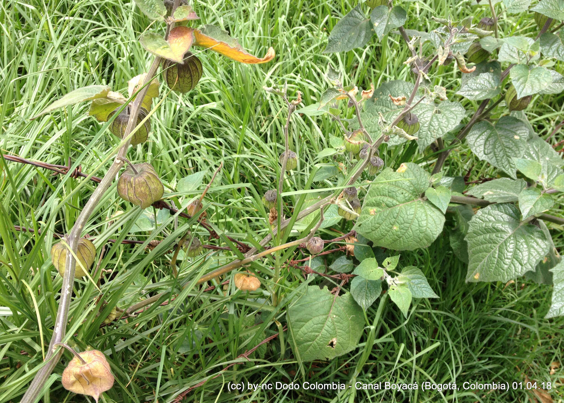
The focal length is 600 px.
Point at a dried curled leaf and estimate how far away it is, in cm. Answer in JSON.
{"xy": [227, 45], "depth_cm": 39.3}
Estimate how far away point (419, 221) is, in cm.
59.7
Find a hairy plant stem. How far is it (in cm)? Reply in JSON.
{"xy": [74, 243], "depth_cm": 41.4}
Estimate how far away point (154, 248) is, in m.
0.548
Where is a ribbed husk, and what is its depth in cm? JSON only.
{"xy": [140, 186], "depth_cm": 43.5}
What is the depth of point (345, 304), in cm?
62.0
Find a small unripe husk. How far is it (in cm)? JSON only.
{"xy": [88, 374], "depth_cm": 39.3}
